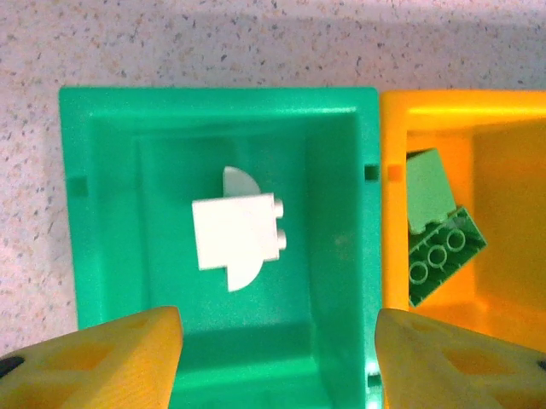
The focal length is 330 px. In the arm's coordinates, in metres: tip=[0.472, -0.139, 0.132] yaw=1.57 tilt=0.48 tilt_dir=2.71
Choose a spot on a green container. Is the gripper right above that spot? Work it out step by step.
Green container: at (285, 341)
Going straight down, the gripper lands at: (245, 265)
Offset right in the image ~ 0.030 m
Offset up in the image ~ -0.059 m
Image right, in the arm's axes = (cos(yaw), sin(yaw)) = (cos(1.57), sin(1.57)) = (0.001, 1.000)
Image up, in the arm's axes = (-sin(yaw), cos(yaw)) = (-1.000, 0.001)
Move = offset right * image right + offset up * image up = 0.030 * (0.001, 1.000) + (-0.059) * (-1.000, 0.001) = (0.059, 0.030) m
Target = tip + move = (0.472, -0.139) + (0.059, 0.030) = (0.531, -0.109) m
Distance to move = sqrt(0.059**2 + 0.030**2) = 0.066 m
Lined up (within 0.02 m)? 0.066 >= 0.02, so no
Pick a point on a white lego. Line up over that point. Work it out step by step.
White lego: at (237, 236)
Going straight down, the gripper lands at: (245, 265)
Offset right in the image ~ -0.005 m
Offset up in the image ~ 0.017 m
Image right, in the arm's axes = (cos(yaw), sin(yaw)) = (cos(1.57), sin(1.57)) = (0.001, 1.000)
Image up, in the arm's axes = (-sin(yaw), cos(yaw)) = (-1.000, 0.001)
Move = offset right * image right + offset up * image up = -0.005 * (0.001, 1.000) + 0.017 * (-1.000, 0.001) = (-0.017, -0.005) m
Target = tip + move = (0.472, -0.139) + (-0.017, -0.005) = (0.455, -0.144) m
Distance to move = sqrt((-0.017)**2 + (-0.005)**2) = 0.018 m
Lined up to begin with (within 0.02 m)? 0.018 < 0.02, so yes
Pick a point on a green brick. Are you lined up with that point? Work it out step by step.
Green brick: at (446, 246)
Going straight down, the gripper lands at: (245, 265)
Offset right in the image ~ 0.126 m
Offset up in the image ~ 0.003 m
Image right, in the arm's axes = (cos(yaw), sin(yaw)) = (cos(1.57), sin(1.57)) = (0.001, 1.000)
Image up, in the arm's axes = (-sin(yaw), cos(yaw)) = (-1.000, 0.001)
Move = offset right * image right + offset up * image up = 0.126 * (0.001, 1.000) + 0.003 * (-1.000, 0.001) = (-0.003, 0.126) m
Target = tip + move = (0.472, -0.139) + (-0.003, 0.126) = (0.469, -0.013) m
Distance to move = sqrt((-0.003)**2 + 0.126**2) = 0.126 m
Lined up (within 0.02 m)? 0.126 >= 0.02, so no
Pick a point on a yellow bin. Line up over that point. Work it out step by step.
Yellow bin: at (488, 134)
Going straight down, the gripper lands at: (245, 265)
Offset right in the image ~ 0.162 m
Offset up in the image ~ 0.075 m
Image right, in the arm's axes = (cos(yaw), sin(yaw)) = (cos(1.57), sin(1.57)) = (0.001, 1.000)
Image up, in the arm's axes = (-sin(yaw), cos(yaw)) = (-1.000, 0.001)
Move = offset right * image right + offset up * image up = 0.162 * (0.001, 1.000) + 0.075 * (-1.000, 0.001) = (-0.075, 0.162) m
Target = tip + move = (0.472, -0.139) + (-0.075, 0.162) = (0.397, 0.023) m
Distance to move = sqrt((-0.075)**2 + 0.162**2) = 0.179 m
Lined up to begin with (within 0.02 m)? 0.179 >= 0.02, so no
